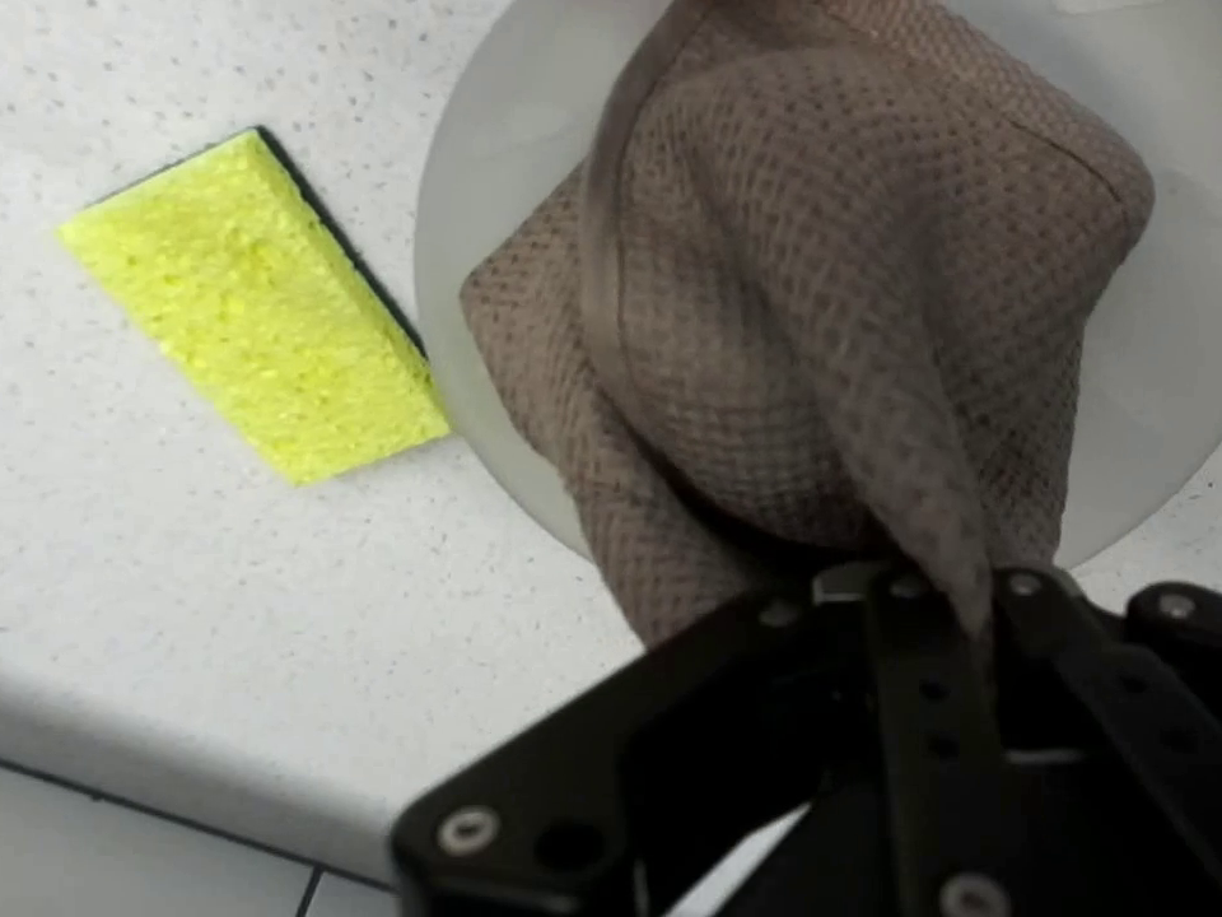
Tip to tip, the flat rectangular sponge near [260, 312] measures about 11cm.
